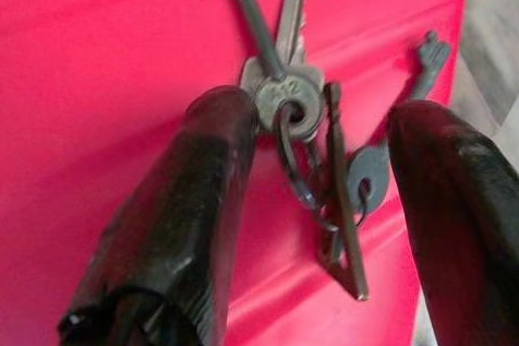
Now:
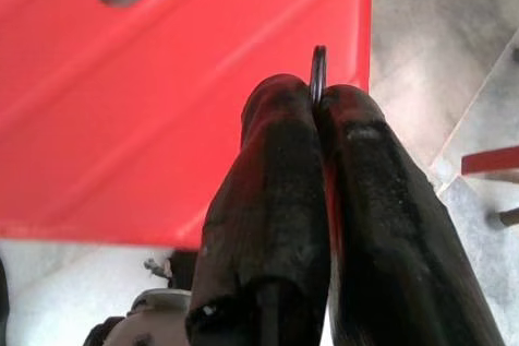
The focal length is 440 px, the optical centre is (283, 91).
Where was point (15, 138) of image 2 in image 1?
out of view
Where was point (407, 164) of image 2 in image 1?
on the gripper
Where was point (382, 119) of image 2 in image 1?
on the gripper
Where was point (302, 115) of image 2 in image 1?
on the gripper
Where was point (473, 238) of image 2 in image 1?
out of view
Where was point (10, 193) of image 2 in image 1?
out of view
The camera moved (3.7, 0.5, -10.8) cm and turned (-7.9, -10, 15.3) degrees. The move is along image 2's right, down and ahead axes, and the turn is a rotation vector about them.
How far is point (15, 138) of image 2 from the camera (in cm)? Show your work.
In image 1: out of view, so can't triangulate
Estimated depth: about 20.6 cm
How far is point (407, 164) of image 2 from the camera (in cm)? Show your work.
In image 1: it moves with the camera, so can't triangulate
Estimated depth: about 6.5 cm
